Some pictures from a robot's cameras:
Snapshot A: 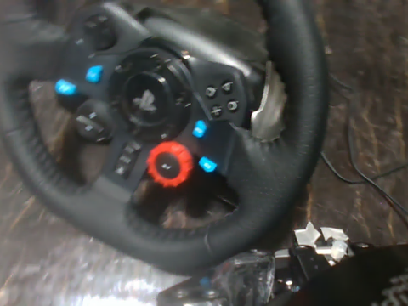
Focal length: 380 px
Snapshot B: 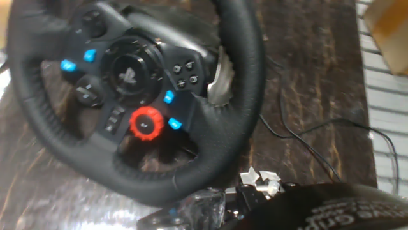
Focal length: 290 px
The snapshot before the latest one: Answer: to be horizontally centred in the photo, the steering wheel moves right.
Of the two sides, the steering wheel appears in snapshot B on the left.
